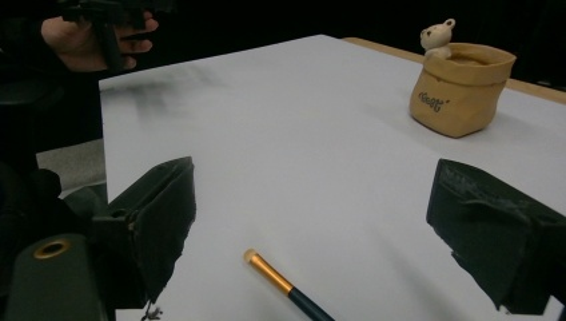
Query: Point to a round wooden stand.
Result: I don't see any round wooden stand in this image.
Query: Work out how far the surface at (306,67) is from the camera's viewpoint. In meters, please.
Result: Approximately 0.52 metres
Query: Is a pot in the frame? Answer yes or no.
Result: Yes
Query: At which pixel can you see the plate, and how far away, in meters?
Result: I don't see a plate.
